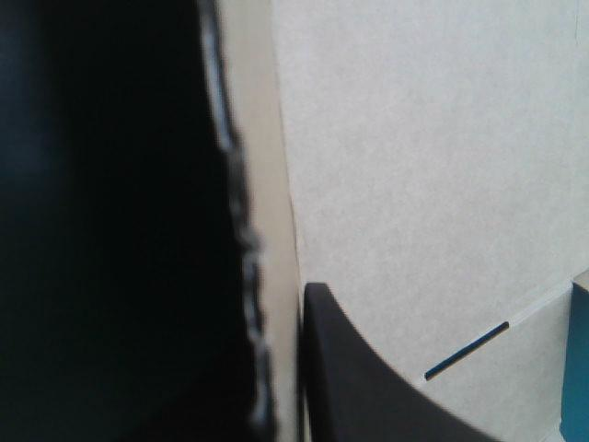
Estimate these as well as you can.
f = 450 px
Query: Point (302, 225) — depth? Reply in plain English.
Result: It's roughly 6.3 inches from the lens.
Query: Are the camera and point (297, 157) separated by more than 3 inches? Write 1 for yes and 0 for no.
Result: 1
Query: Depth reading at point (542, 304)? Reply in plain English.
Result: Point (542, 304) sits about 10.3 inches away.
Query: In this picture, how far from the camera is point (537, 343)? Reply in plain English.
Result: Roughly 10.5 inches.
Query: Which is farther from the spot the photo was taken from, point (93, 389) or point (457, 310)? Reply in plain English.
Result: Point (457, 310), it's more distant.
